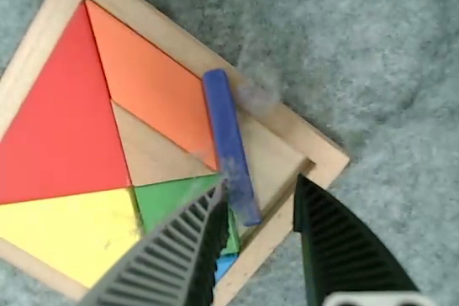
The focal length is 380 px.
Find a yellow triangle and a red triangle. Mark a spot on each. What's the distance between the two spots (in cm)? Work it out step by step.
Yellow triangle: at (71, 229), depth ≈ 15.4 cm
Red triangle: at (55, 128), depth ≈ 14.1 cm
Offset across the image ≈ 4.0 cm
Depth offset = 15.4 - 14.1 = 1.3 cm
Distance = √(offset across the image² + depth offset²) = √(4.0² + 1.3²) = 4.2 cm
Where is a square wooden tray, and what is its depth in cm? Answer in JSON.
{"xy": [324, 162], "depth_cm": 14.7}
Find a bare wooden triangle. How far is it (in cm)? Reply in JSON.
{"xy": [155, 156], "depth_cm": 14.6}
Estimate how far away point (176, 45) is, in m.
0.13
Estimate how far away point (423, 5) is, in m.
0.14
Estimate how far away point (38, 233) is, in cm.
15.4
